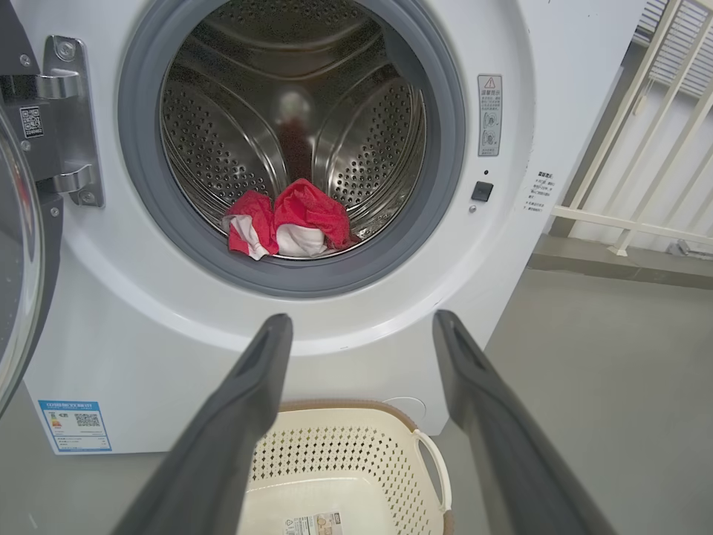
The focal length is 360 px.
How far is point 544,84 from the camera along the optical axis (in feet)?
1.169

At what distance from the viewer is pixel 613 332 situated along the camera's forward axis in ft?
3.771

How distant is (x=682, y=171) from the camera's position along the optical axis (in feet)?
4.574

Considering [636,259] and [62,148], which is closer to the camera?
[62,148]

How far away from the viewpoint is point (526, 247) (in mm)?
457

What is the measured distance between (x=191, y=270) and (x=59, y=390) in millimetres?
236

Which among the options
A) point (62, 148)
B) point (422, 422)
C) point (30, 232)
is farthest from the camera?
point (422, 422)

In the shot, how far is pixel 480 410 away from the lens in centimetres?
6.9

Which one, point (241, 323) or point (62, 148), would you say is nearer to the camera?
point (62, 148)

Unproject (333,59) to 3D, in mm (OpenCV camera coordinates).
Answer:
(-38, -353, 625)

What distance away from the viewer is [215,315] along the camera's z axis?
0.446m

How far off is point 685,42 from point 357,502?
171.0 centimetres

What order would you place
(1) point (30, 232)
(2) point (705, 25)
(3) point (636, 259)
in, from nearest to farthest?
(1) point (30, 232), (2) point (705, 25), (3) point (636, 259)

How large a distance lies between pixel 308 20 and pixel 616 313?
1.365m

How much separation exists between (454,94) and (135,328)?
1.405 feet

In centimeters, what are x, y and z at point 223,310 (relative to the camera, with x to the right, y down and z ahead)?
(-16.1, 5.3, 44.5)

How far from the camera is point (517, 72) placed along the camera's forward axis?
14.19 inches

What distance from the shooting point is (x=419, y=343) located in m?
0.508

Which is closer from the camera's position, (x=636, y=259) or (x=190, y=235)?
(x=190, y=235)

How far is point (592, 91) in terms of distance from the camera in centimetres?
36.8

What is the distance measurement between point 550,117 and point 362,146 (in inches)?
15.80

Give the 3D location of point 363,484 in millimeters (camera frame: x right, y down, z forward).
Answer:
(11, 349, 559)

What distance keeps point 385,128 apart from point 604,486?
80.7cm
